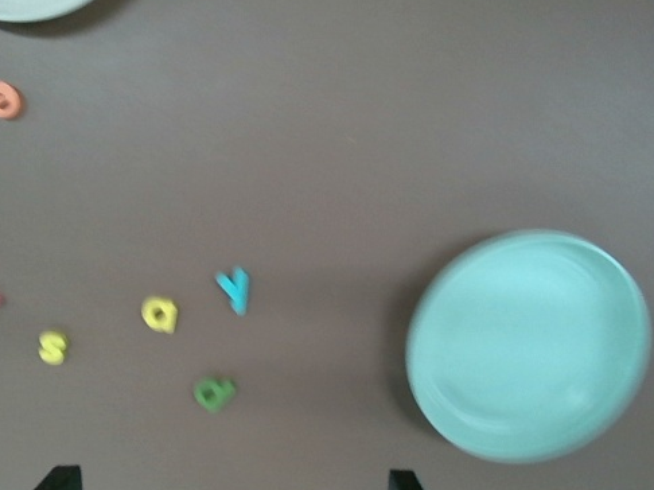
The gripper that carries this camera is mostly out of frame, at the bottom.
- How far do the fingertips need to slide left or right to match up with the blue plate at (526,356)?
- To line the gripper up with the blue plate at (526,356), it needs to move 23.3 cm right.
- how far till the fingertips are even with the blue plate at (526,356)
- Measured along the approach axis, the fingertips are short of the blue plate at (526,356) by 28.3 cm.
